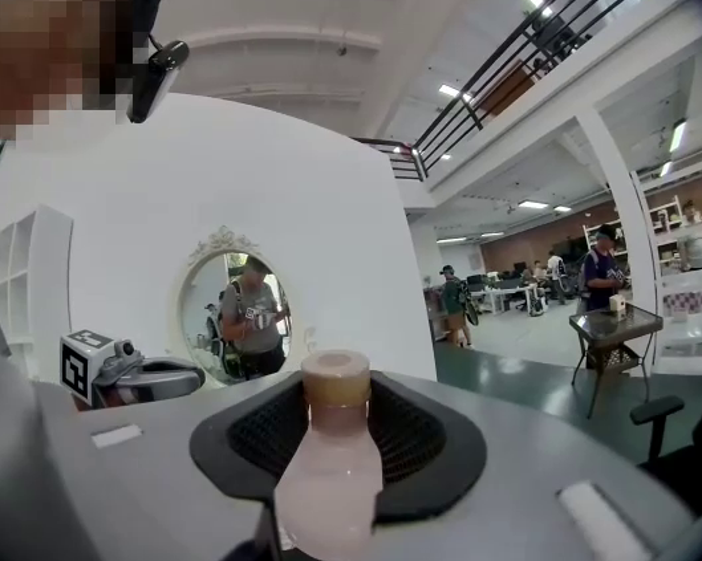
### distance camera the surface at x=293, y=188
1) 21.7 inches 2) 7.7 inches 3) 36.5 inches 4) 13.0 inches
3

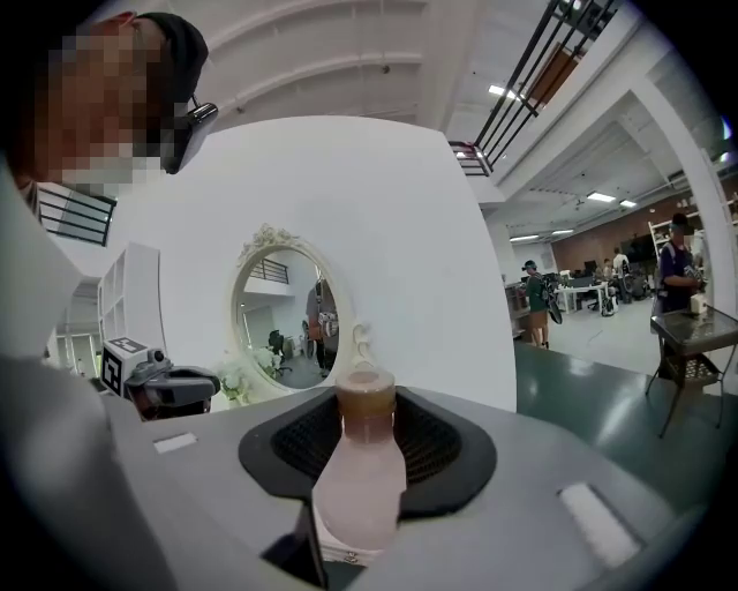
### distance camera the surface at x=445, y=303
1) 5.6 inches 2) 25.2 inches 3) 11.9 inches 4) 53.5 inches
2

